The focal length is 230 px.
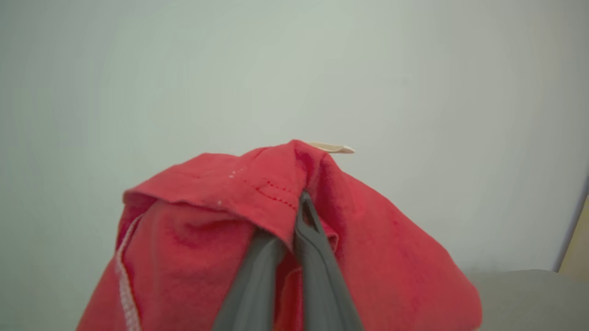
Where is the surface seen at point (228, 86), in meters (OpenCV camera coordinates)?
(-0.146, -0.214, 0.506)

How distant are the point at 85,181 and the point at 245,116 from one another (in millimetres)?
385

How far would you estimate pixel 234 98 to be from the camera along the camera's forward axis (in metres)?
0.513

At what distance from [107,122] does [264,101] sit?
0.341m

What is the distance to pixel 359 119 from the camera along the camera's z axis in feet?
1.893

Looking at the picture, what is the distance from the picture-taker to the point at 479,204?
71.2 centimetres

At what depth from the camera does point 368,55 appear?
1.791 ft

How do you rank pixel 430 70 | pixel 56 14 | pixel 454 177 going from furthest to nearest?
pixel 454 177 > pixel 430 70 > pixel 56 14

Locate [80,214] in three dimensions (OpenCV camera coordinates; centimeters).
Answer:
(-48.8, 7.6, 49.9)

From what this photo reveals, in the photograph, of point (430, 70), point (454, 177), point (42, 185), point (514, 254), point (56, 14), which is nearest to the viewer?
point (56, 14)

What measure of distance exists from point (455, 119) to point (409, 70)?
8.10 inches

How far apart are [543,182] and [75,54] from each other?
1402 mm

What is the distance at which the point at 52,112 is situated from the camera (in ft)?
1.474

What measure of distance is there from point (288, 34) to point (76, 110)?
485mm

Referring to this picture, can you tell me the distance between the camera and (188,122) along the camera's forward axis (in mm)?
506

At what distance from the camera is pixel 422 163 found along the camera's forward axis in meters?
0.638

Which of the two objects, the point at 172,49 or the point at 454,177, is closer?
the point at 172,49

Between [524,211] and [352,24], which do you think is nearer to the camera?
[352,24]

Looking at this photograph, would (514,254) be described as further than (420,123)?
Yes

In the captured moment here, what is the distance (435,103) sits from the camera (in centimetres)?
60.7

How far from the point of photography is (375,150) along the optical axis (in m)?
0.603

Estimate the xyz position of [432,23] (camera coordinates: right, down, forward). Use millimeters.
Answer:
(354, -403, 553)

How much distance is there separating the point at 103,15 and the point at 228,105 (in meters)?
0.294
